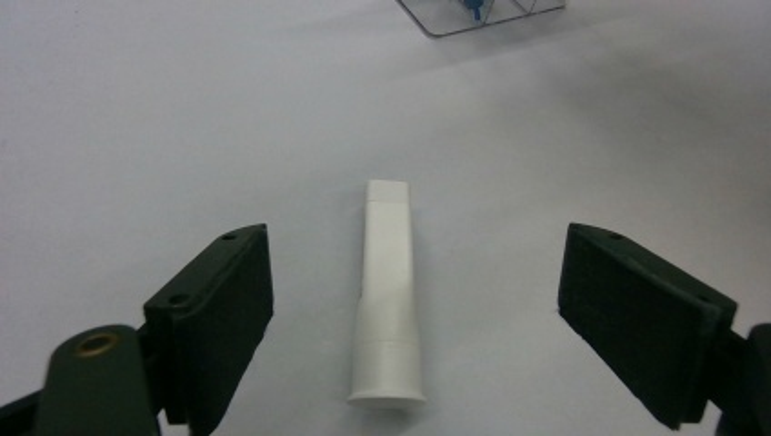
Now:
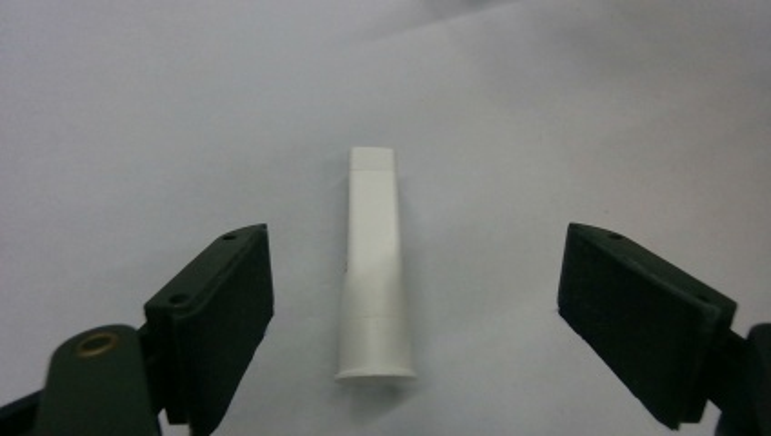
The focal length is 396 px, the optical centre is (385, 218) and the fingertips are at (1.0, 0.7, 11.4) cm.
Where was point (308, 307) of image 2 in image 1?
[322, 331]
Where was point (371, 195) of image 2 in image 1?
[387, 225]
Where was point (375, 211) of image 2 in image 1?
[390, 240]
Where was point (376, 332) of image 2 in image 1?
[388, 356]
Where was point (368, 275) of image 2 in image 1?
[382, 300]
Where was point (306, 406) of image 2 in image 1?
[317, 426]
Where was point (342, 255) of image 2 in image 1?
[357, 281]
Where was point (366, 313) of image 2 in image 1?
[379, 337]
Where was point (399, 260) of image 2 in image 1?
[411, 287]
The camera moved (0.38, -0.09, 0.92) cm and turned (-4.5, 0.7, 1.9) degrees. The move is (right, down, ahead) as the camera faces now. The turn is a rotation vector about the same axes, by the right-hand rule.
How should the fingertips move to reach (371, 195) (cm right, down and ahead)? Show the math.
Match in image 1: (387, 225)
Lens distortion: small, but the shift is too small to rely on once the turn is undone
Estimated depth ~ 15.2 cm
Right of the camera = (x - centre x) * depth / focal length = (371 - 385) * 15.2 / 396 = -0.5 cm
Down from the camera = (y - centre y) * depth / focal length = (195 - 218) * 15.2 / 396 = -0.9 cm
Offset = (right, down, depth) - fingertips = (-0.5, -0.9, 15.2) - (1.0, 0.7, 11.4) = (-1.5, -1.6, 3.8) cm
If I closed now, would that point be between the fingertips? no
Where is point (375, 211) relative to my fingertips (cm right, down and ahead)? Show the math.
Match in image 1: (390, 240)
Lens distortion: small
Without the rotation = (390, 240) rotated by (4.5, -0.7, -1.9) degrees = (385, 209)
Parallax in x = 385 - 375 = 10 px
Pixels from centre = 385 - 385 = 0 px
Depth = (focal length * move right - pixels from centre * move ahead) / parallax = (396 * 0.38 - 0 * 0.92) / 10 = (150.48 - 0) / 10 = 150.48 / 10 = 15.0 cm
Right of the camera = (x - centre x) * depth / focal length = (375 - 385) * 15.0 / 396 = -0.4 cm
Down from the camera = (y - centre y) * depth / focal length = (211 - 218) * 15.0 / 396 = -0.3 cm
Offset = (right, down, depth) - fingertips = (-0.4, -0.3, 15.0) - (1.0, 0.7, 11.4) = (-1.4, -1.0, 3.6) cm
If I closed now, would that point be between the fingertips? no
